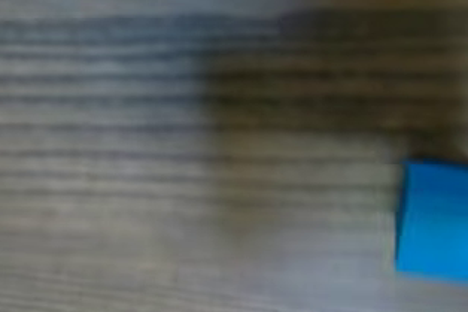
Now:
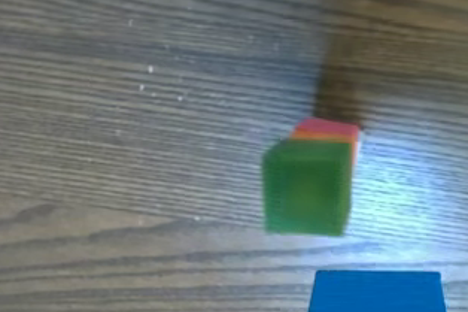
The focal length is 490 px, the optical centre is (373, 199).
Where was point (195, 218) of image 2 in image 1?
out of view
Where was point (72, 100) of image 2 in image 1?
out of view
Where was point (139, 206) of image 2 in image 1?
out of view
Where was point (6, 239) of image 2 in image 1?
out of view
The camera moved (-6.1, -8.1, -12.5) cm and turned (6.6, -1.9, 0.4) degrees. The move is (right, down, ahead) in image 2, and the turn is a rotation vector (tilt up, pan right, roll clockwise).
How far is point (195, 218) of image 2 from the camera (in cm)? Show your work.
Match in image 1: out of view, so can't triangulate
Depth ≈ 26.7 cm
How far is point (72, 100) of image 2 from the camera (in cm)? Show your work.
Match in image 1: out of view, so can't triangulate
Depth ≈ 25.1 cm
